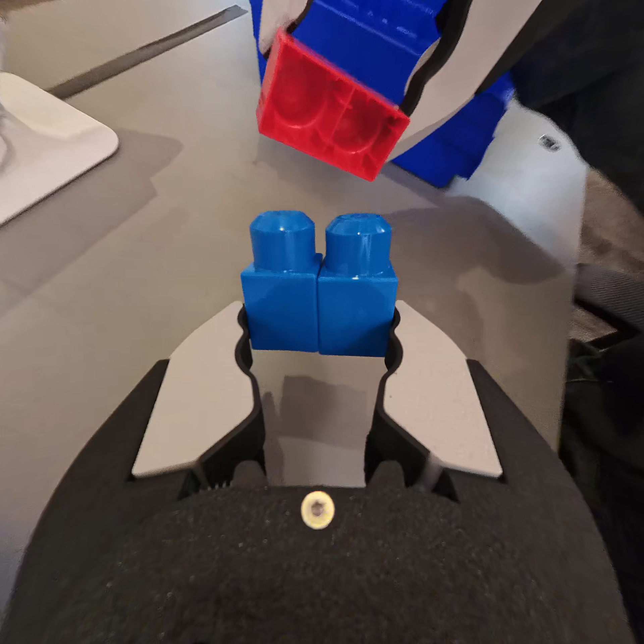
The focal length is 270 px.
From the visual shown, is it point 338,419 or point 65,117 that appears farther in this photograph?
point 65,117

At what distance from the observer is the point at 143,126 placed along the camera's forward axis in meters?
0.29

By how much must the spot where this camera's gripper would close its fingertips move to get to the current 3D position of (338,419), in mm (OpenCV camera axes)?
(13, 84, 62)

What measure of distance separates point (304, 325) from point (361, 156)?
0.09 meters

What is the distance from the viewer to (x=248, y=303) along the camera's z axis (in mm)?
115

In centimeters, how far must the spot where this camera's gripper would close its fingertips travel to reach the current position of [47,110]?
36.6

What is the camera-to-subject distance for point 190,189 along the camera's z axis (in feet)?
0.88

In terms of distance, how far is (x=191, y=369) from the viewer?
0.09 m

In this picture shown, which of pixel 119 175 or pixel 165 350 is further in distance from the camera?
pixel 119 175

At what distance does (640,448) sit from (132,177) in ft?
1.75

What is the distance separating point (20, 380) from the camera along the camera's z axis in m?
0.18

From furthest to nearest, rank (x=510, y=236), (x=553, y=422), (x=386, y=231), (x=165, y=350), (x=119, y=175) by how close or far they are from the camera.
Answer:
(x=510, y=236)
(x=119, y=175)
(x=553, y=422)
(x=165, y=350)
(x=386, y=231)

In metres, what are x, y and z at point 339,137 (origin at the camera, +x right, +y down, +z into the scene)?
(0.008, -0.088, 0.128)

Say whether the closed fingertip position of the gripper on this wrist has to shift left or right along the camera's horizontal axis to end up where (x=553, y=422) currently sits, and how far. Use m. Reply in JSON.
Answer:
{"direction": "right", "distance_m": 0.201}

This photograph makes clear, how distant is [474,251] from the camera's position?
0.30 meters

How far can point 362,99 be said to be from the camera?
0.383 ft

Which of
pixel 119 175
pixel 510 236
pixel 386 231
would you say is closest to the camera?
pixel 386 231

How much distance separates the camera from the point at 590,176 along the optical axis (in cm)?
180.8

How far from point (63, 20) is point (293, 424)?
0.56 m

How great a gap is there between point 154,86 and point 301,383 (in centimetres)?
39.1

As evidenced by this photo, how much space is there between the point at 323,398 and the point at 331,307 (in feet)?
0.38

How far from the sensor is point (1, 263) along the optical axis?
8.21 inches

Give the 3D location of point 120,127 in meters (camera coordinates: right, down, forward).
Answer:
(-0.213, -0.205, 0.285)

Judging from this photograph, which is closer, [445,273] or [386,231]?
[386,231]

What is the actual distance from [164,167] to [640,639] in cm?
56.3

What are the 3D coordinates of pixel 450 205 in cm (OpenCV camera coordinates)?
(15.5, -14.1, 32.6)

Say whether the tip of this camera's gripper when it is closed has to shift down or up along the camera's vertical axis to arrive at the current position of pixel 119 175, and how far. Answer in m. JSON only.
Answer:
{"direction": "up", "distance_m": 0.132}
